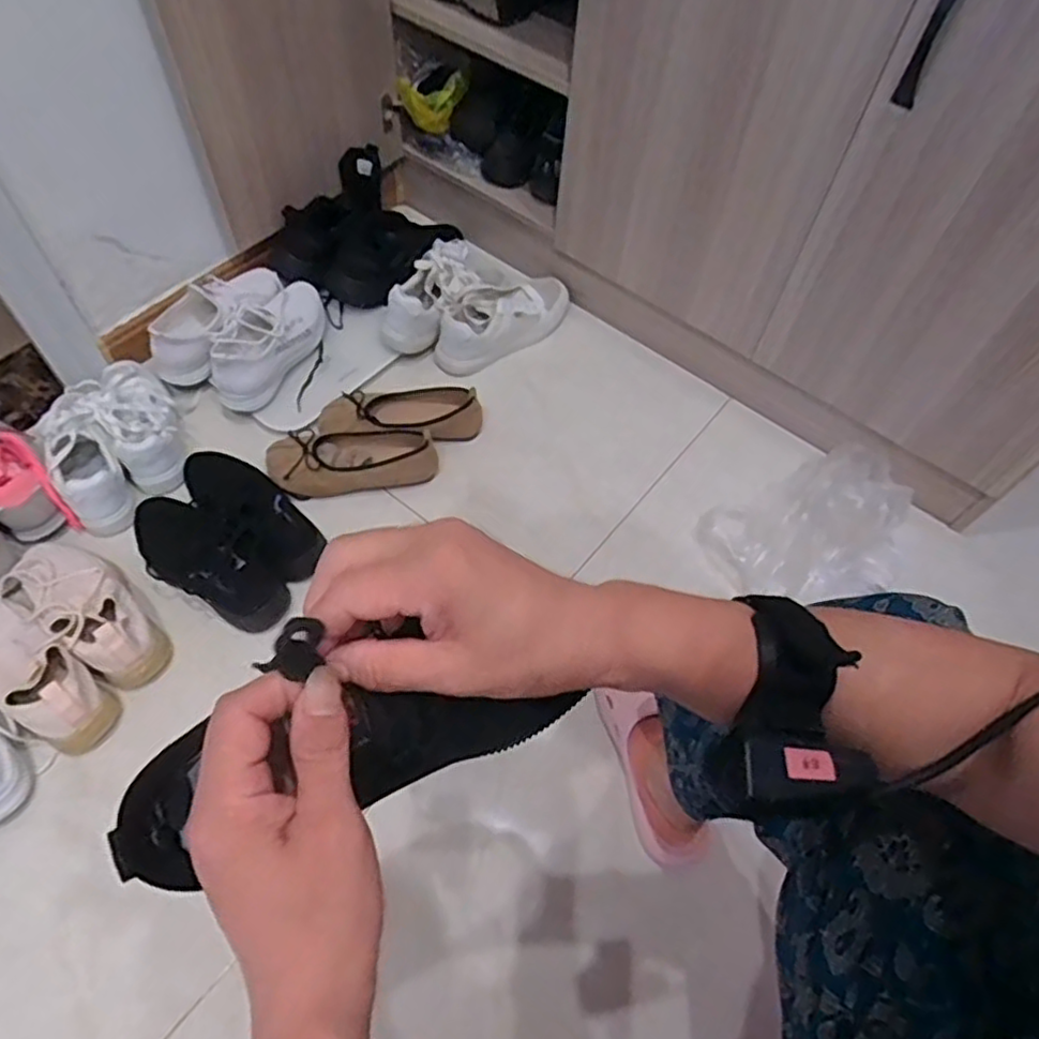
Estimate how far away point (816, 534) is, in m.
0.914
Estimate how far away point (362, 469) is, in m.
0.966
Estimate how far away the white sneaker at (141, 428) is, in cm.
100.8
